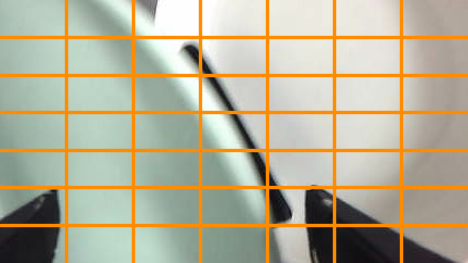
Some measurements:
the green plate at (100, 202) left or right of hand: left
